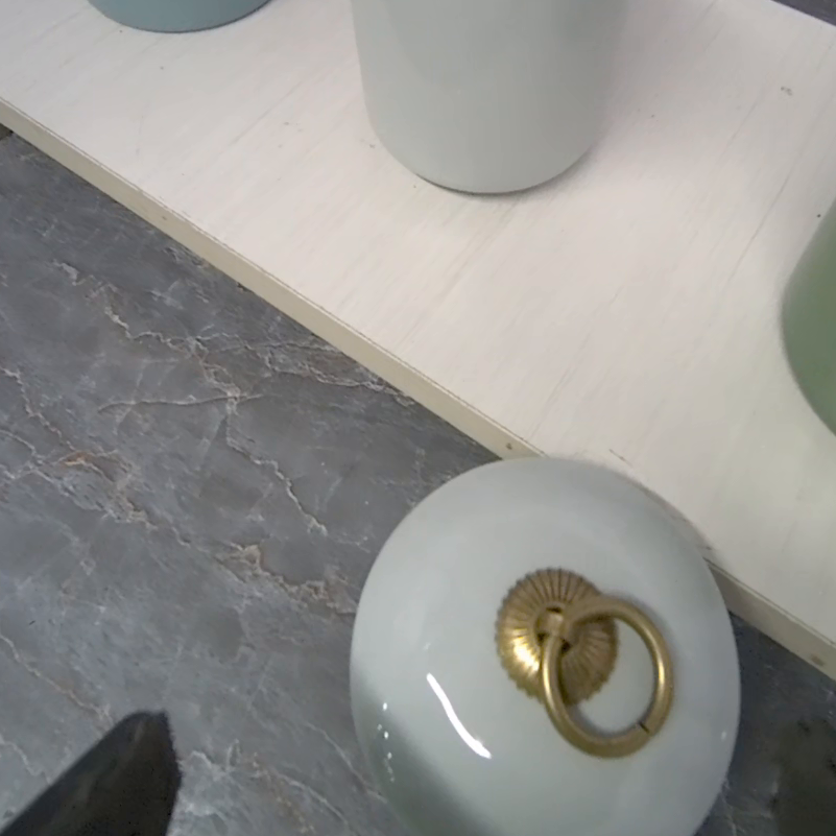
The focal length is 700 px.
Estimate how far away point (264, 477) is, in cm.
23.4
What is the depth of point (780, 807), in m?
0.094
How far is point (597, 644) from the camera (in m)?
0.124
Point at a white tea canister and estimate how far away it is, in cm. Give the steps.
Pixel: (540, 649)
Edge pixels: (351, 681), (738, 681)
Apparent size = 738 - 351 = 387 px
Real size ≈ 7.3 cm
Distance = focal length * real size / apparent size = 700 * 7.3 / 387 = 13.2 cm
